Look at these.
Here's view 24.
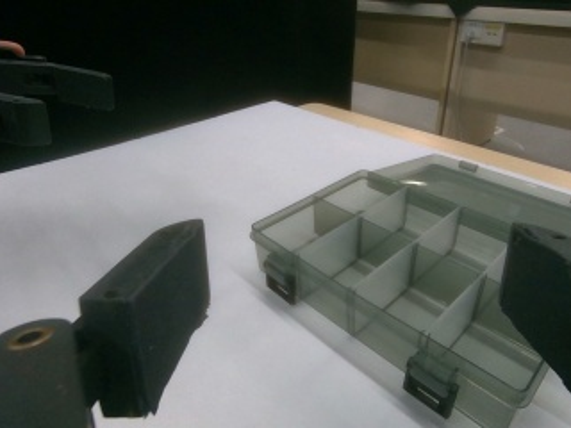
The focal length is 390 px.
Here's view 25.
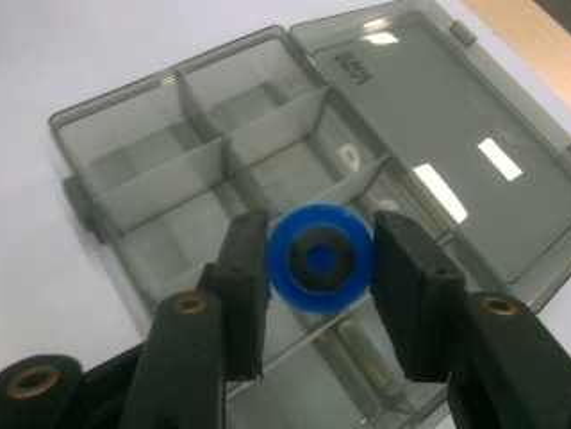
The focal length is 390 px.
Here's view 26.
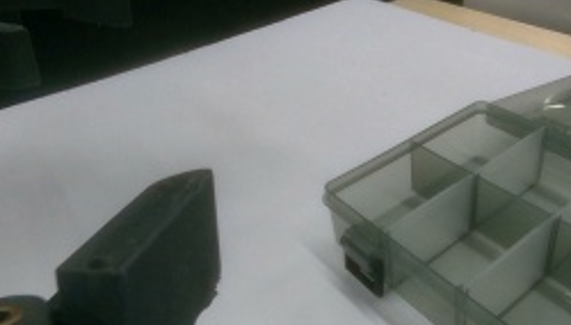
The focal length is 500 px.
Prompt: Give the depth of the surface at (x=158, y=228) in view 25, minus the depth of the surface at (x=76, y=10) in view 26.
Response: -8.2 cm

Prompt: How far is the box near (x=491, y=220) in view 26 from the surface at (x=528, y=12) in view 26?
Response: about 230.6 cm

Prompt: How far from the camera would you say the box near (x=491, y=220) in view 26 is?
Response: about 25.5 cm

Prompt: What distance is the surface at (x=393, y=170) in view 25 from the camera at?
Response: about 19.6 cm

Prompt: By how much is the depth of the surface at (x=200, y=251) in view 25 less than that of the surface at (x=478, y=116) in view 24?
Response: 174.1 cm

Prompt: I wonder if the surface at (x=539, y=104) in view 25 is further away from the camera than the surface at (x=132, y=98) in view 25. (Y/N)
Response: Y

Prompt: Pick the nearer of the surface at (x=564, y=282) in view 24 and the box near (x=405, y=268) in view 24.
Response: the surface at (x=564, y=282) in view 24

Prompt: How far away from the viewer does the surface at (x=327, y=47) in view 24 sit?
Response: about 137.7 cm

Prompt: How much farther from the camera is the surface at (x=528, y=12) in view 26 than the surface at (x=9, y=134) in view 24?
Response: 196.9 cm

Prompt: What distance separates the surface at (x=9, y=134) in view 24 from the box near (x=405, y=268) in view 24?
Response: about 24.3 cm

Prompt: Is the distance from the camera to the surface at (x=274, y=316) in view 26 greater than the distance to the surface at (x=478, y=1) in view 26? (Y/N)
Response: N

